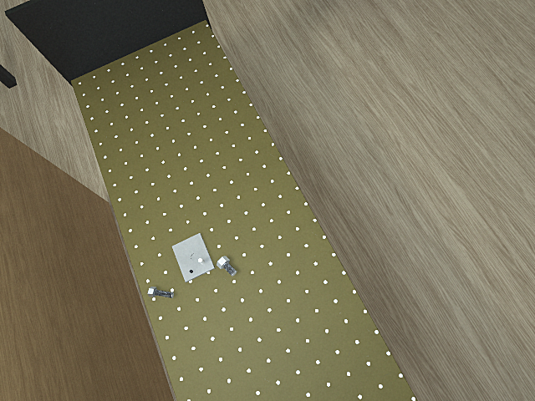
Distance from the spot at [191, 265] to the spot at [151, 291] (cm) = 12.8
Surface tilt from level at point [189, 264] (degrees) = 1
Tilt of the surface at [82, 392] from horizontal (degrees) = 90
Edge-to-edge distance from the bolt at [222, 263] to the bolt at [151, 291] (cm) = 14.1
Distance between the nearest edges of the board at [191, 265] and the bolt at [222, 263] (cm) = 1.2
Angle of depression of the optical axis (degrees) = 68
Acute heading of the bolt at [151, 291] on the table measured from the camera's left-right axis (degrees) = 10
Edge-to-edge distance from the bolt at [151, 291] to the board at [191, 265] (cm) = 4.2
